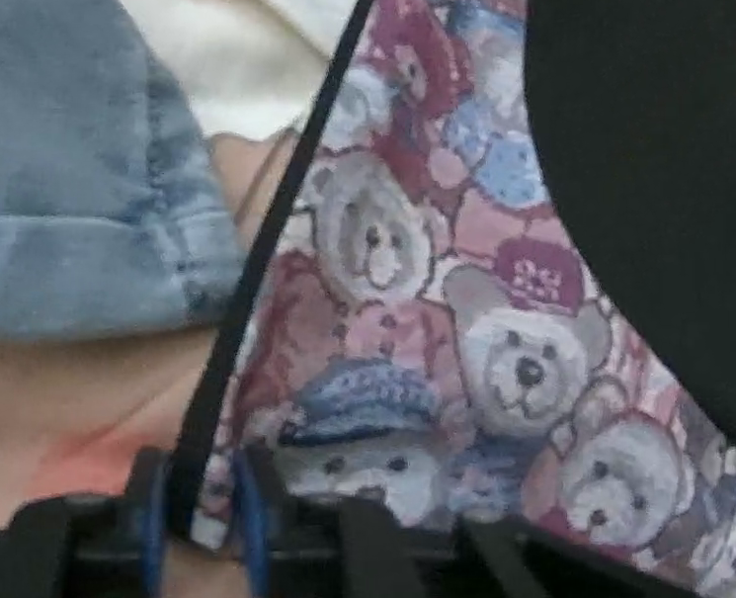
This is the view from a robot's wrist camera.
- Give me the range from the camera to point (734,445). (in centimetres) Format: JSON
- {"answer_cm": 21.8}
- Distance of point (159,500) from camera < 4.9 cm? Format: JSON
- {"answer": false}
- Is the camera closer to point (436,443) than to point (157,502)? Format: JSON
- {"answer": false}
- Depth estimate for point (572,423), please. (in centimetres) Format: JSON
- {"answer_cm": 19.3}
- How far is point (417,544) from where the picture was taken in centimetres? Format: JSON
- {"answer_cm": 9.3}
